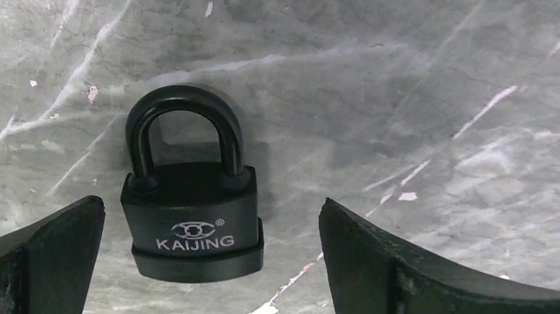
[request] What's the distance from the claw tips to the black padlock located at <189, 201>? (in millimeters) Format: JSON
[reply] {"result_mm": 11}
